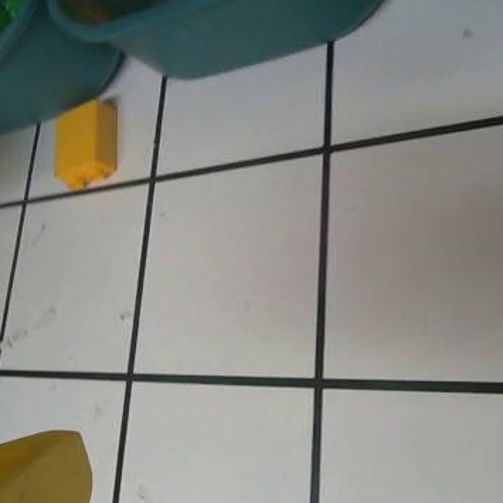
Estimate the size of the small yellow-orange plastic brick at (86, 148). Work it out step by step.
Real span: about 4.5 cm
Endpoints: (86, 104), (86, 187)
Apparent span = 187 - 104 = 83 px
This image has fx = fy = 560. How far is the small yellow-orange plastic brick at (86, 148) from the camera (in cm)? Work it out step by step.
Depth = focal length * real span / apparent span = 560 * 4.5 / 83 = 30.4 cm
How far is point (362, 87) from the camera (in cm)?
24.6
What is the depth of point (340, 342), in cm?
22.2
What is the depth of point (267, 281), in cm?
24.4
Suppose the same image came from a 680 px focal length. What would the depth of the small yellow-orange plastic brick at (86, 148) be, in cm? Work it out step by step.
Depth = focal length * real span / apparent span = 680 * 4.5 / 83 = 36.9 cm
